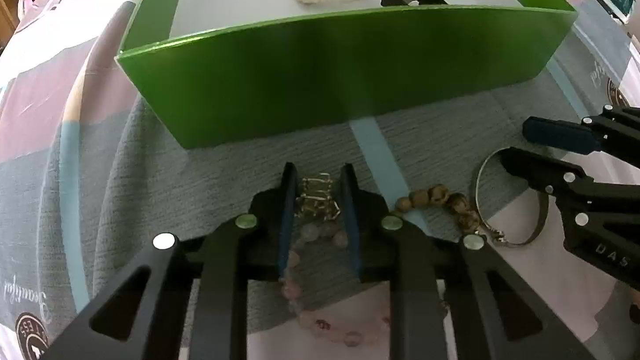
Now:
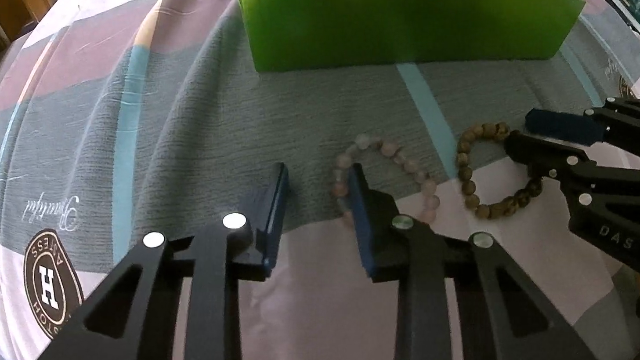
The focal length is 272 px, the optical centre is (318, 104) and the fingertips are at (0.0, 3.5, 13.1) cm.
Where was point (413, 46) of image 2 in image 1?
[370, 97]
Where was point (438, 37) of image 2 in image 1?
[400, 86]
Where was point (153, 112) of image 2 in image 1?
[90, 199]
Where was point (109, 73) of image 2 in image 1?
[49, 145]
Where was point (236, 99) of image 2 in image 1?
[166, 186]
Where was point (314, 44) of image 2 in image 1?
[246, 113]
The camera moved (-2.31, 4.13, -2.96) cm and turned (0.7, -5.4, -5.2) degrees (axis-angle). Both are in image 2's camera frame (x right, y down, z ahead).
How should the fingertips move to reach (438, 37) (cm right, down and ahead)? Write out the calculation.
Same point in image 1: (400, 86)
Lens distortion: too large to triangulate
Estimated depth ≈ 16.0 cm
Right of the camera ≈ 7.8 cm
Down from the camera ≈ -4.3 cm
Offset = (right, down, depth) - fingertips = (7.8, -4.3, 16.0) - (0.0, 3.5, 13.1) = (7.8, -7.8, 2.9) cm
Between the fingers? no
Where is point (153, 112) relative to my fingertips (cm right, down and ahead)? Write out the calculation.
Same point in image 1: (90, 199)
Lens distortion: too large to triangulate
Estimated depth ≈ 15.3 cm
Right of the camera ≈ -10.7 cm
Down from the camera ≈ 0.5 cm
Offset = (right, down, depth) - fingertips = (-10.7, 0.5, 15.3) - (0.0, 3.5, 13.1) = (-10.7, -3.0, 2.2) cm
Between the fingers? no
